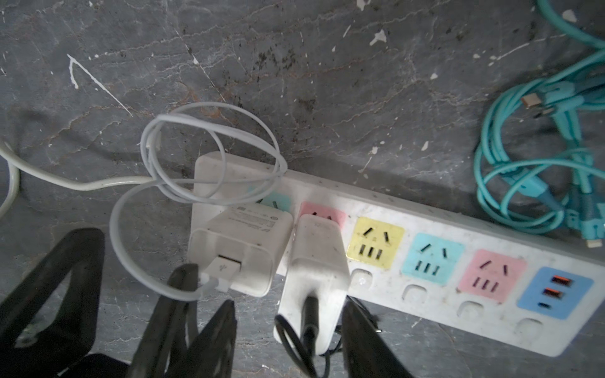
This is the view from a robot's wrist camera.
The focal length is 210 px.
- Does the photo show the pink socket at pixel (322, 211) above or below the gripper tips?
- Above.
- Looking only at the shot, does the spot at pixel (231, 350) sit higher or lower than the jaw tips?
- Lower.
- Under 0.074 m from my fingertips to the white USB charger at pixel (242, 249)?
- Yes.
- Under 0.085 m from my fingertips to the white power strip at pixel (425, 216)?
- No.
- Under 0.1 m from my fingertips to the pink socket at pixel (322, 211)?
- Yes.
